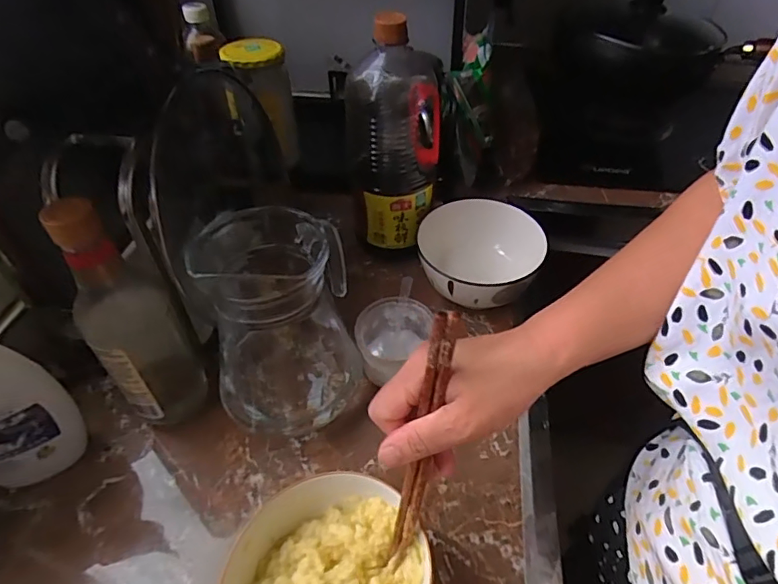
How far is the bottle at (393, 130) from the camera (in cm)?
58.8
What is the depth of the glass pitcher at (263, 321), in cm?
45.4
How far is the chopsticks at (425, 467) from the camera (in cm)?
32.4
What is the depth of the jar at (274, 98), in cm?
70.9
